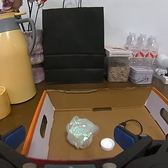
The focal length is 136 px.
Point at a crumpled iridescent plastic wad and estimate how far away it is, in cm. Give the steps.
Location: (80, 131)
Edge pixels: (67, 123), (92, 140)
Apparent size = √((92 - 67)² + (140 - 123)²) = 30 px
Actual size ≈ 6.0 cm
Depth = focal length · actual size / apparent size = 136 · 6.0 / 30 = 27.2 cm
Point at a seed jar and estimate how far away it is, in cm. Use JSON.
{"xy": [118, 68], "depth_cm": 54.7}
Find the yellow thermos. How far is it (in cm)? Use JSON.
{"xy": [11, 66], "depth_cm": 39.6}
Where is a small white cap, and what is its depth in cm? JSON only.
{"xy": [107, 144], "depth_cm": 26.6}
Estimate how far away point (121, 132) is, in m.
0.119
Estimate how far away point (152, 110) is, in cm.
34.6
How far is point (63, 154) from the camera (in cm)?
26.1
